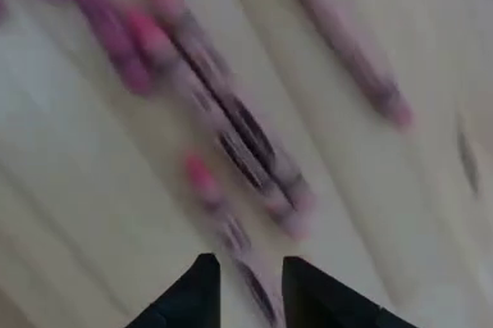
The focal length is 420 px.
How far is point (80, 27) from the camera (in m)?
0.124
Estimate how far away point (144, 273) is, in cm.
14.6
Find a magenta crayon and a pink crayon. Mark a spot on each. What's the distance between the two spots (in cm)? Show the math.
Magenta crayon: pixel (332, 13), depth ≈ 13.5 cm
Pink crayon: pixel (155, 44), depth ≈ 12.8 cm
Offset across the image ≈ 5.7 cm
Depth offset = 13.5 − 12.8 = 0.7 cm
Distance = √(offset across the image² + depth offset²) = √(5.7² + 0.7²) = 5.7 cm
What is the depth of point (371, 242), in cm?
16.0
